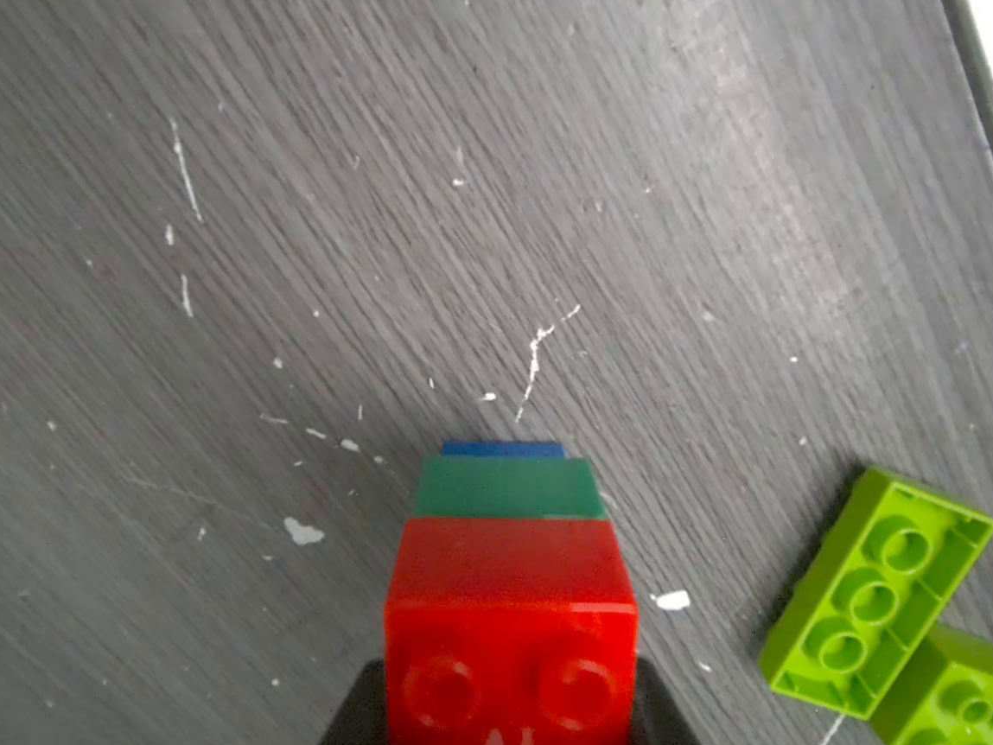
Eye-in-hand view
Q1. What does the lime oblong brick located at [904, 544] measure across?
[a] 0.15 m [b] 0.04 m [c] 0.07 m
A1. b

